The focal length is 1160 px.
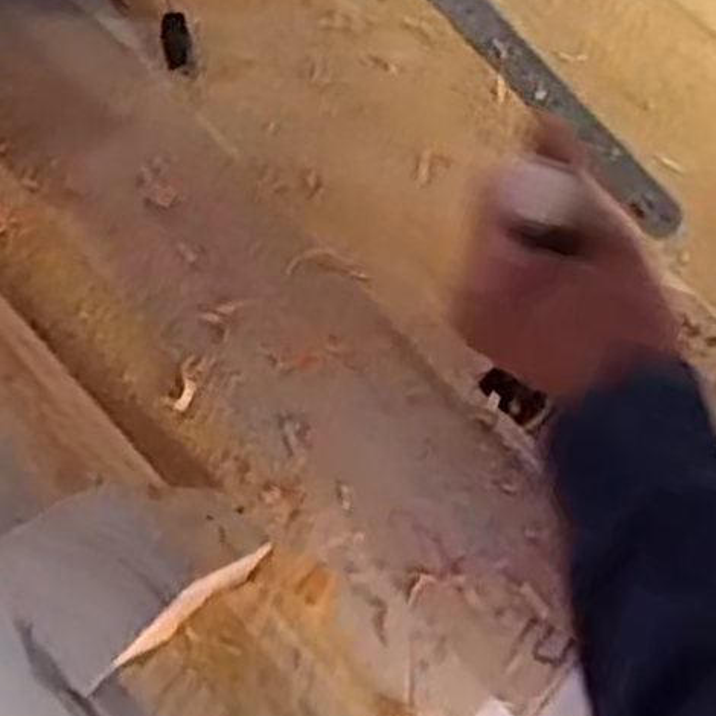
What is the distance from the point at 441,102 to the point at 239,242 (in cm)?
14.9

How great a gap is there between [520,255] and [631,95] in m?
0.274

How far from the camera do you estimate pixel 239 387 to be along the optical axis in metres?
0.643

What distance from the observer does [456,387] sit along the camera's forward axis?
0.657 meters

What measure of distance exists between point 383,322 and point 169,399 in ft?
0.413

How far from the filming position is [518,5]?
0.709m

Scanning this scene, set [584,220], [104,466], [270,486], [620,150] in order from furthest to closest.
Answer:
[620,150] > [270,486] > [104,466] > [584,220]

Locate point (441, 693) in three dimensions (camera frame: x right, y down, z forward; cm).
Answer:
(4.1, 16.7, 63.3)

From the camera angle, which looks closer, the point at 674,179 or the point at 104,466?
the point at 104,466

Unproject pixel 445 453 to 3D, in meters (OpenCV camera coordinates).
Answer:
(0.046, 0.049, 0.651)

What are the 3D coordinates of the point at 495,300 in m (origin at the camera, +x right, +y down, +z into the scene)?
(0.056, -0.025, 0.487)

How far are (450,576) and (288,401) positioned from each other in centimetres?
12.3

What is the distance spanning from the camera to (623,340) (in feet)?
1.589

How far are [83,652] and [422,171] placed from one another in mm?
371

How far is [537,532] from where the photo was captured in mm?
648

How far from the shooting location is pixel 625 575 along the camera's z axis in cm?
44.9

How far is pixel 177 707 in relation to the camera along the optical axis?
0.442m

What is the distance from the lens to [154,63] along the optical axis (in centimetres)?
67.2

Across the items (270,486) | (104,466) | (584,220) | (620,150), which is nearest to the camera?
(584,220)

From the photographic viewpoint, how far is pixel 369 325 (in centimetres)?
65.9

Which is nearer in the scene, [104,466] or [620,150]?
[104,466]

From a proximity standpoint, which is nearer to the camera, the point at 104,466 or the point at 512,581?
the point at 104,466

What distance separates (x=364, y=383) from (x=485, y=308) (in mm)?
172
